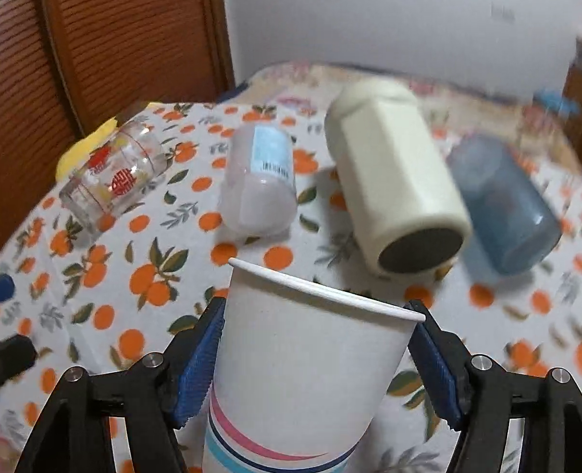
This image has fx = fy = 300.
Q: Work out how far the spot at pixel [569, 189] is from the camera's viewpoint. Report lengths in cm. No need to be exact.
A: 23 centimetres
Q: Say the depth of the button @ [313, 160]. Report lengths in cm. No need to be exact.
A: The camera can't see the button from here.
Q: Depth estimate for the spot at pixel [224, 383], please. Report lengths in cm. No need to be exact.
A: 9 centimetres
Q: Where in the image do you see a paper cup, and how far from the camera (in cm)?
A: [304, 367], 8 centimetres
